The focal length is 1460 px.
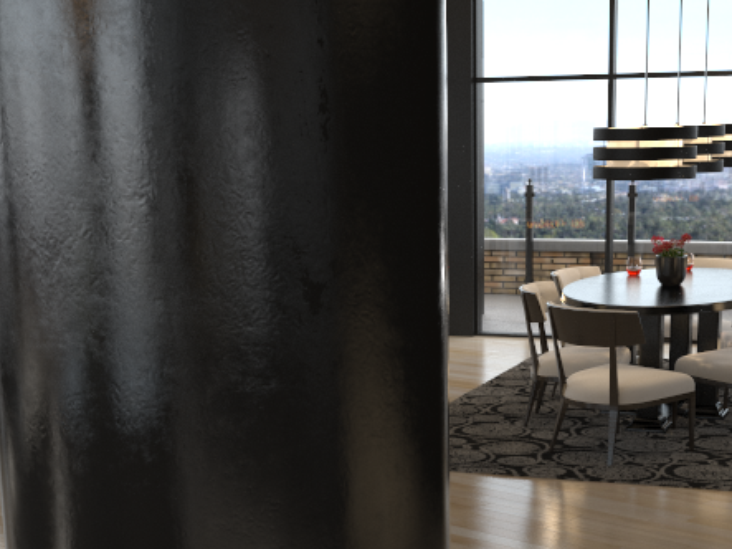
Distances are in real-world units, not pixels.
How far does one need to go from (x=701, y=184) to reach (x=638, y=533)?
18.6ft

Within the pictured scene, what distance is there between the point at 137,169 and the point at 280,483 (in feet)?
1.97

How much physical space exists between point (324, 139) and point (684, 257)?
6.30 meters

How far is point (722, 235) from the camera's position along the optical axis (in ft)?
37.1

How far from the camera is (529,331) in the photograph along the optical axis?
8.25 metres

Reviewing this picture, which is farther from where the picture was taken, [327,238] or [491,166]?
[491,166]

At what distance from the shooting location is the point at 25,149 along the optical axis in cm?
262

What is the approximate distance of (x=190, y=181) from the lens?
255 cm

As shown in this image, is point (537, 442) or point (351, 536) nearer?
point (351, 536)

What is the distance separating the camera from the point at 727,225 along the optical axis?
37.0 feet

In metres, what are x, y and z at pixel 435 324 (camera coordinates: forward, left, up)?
(2.77, -0.13, -0.10)

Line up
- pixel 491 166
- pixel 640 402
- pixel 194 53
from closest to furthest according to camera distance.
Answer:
1. pixel 194 53
2. pixel 640 402
3. pixel 491 166

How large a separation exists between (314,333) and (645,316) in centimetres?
574

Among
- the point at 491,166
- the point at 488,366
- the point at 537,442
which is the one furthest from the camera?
the point at 491,166

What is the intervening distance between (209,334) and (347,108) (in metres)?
0.46

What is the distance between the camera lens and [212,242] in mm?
2560

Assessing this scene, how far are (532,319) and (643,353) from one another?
0.64m

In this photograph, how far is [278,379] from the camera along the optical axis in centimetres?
260

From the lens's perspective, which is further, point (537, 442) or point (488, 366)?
point (488, 366)

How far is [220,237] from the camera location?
8.40 feet

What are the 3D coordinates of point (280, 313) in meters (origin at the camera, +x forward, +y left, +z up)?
(2.59, 0.15, -0.07)

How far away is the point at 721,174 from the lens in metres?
11.3

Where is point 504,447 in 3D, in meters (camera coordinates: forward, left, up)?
(7.80, -0.75, -0.92)
